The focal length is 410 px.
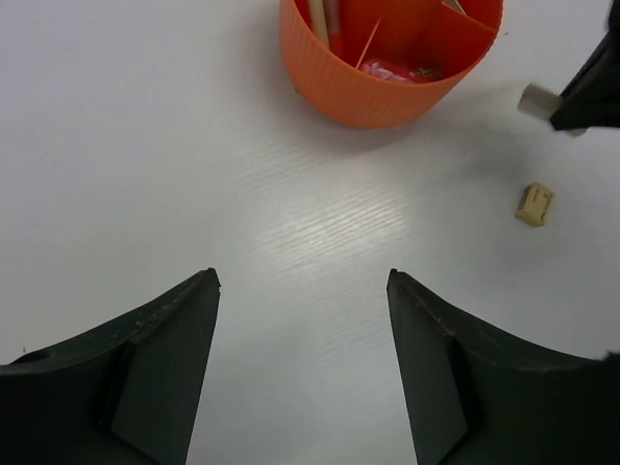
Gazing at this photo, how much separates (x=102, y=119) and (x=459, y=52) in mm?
270

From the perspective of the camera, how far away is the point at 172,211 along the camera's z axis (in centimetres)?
31.0

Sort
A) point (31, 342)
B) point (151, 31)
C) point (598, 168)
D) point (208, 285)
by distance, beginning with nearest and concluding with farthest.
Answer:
1. point (208, 285)
2. point (31, 342)
3. point (151, 31)
4. point (598, 168)

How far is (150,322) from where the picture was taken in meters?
0.097

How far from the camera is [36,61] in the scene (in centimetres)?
31.3

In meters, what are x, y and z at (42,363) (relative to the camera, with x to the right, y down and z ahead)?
(-0.045, 0.022, 0.070)

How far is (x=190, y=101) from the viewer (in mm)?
325

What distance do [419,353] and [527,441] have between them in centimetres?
5.0

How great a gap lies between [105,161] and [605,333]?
435 millimetres

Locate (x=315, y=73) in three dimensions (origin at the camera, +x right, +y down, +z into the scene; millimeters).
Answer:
(4, -106, 273)

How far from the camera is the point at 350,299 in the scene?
1.044ft

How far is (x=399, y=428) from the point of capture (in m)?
0.307

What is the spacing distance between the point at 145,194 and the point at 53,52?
0.132 m

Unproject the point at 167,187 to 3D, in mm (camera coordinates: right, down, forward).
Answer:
(-108, -34, 312)

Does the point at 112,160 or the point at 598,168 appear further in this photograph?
the point at 598,168

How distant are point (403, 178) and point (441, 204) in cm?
3.9

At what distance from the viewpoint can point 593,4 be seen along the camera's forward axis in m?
0.402

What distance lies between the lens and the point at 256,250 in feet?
1.029

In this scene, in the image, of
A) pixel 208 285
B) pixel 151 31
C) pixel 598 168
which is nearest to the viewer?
pixel 208 285

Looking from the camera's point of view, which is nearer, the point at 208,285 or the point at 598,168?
the point at 208,285

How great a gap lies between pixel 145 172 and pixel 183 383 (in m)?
0.233

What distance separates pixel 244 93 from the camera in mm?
333

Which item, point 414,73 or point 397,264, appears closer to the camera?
point 414,73
